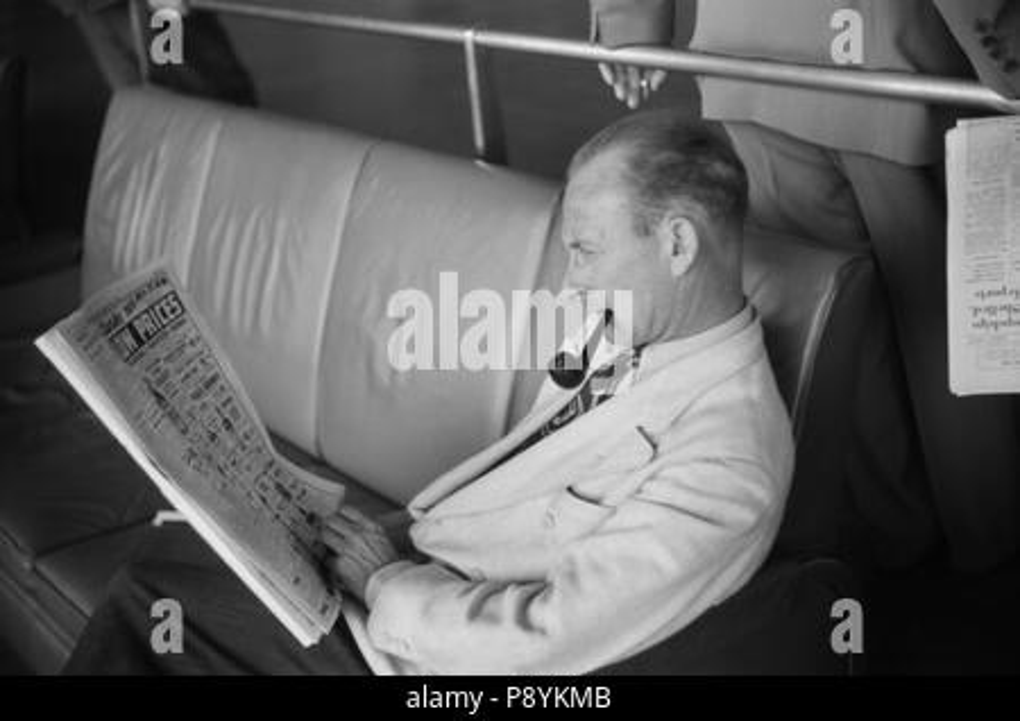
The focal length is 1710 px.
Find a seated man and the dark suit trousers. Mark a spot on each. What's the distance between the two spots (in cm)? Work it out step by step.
Seated man: at (558, 481), depth ≈ 176.3 cm
Dark suit trousers: at (205, 622), depth ≈ 186.4 cm
Gap across the image ≈ 41.6 cm
Depth gap = 186.4 - 176.3 = 10.1 cm
Straight-line distance = sqrt(gap across the image^2 + depth gap^2) = sqrt(41.6^2 + 10.1^2) = 42.8 cm
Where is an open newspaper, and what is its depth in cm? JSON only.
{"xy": [200, 440], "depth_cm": 171.4}
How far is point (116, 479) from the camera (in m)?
2.43
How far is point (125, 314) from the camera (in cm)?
171.7
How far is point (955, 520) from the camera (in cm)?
222.5
